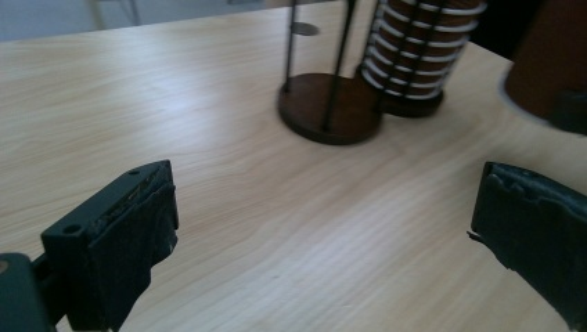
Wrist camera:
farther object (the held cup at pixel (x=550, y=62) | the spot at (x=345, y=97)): spot at (x=345, y=97)
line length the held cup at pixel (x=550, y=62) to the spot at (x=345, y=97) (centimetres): 16.3
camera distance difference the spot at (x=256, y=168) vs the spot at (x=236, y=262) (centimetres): 5.7
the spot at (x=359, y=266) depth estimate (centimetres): 19.3
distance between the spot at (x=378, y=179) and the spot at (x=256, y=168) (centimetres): 10.1
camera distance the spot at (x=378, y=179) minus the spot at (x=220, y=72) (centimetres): -8.6
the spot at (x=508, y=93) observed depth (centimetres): 21.1
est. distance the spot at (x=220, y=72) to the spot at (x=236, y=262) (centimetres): 22.8
